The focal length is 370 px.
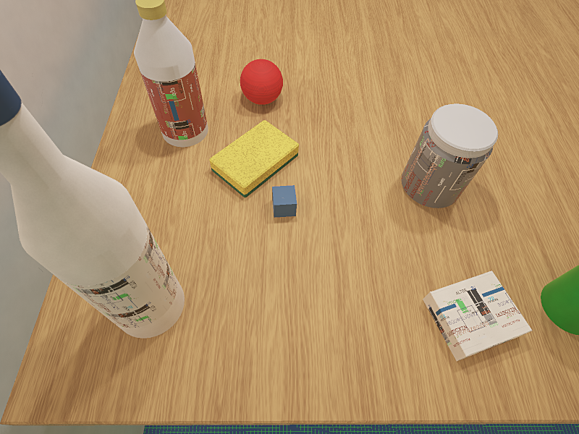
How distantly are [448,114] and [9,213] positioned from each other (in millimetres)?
557

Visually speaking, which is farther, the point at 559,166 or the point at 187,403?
the point at 559,166

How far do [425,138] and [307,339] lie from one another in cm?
26.9

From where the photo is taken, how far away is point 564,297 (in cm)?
40.6

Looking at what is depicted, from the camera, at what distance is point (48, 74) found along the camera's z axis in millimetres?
553

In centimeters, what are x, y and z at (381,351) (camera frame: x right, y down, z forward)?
(9.9, 14.5, 40.4)

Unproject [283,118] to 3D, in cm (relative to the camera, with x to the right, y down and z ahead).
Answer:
(-1.0, -15.4, 58.7)

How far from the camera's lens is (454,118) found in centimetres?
43.4

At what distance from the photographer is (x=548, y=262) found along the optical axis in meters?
0.470

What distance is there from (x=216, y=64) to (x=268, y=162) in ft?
0.859

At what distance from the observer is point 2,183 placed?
0.465 metres

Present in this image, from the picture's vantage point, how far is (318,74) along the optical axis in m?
0.649

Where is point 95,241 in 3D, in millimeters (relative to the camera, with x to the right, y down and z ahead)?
(-127, 16, 245)

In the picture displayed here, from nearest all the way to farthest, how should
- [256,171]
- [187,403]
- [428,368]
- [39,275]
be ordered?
[187,403], [428,368], [256,171], [39,275]

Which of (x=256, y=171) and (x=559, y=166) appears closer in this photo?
(x=256, y=171)

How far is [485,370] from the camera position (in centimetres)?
39.8

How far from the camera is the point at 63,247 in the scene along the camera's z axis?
0.237 m

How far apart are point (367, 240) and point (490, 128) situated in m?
0.192

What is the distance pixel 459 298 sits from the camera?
16.25 inches

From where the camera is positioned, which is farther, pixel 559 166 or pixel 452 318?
pixel 559 166

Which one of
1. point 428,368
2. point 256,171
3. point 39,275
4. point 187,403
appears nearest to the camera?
point 187,403

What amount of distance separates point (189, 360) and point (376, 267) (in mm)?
239

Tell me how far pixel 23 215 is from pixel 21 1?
0.436m
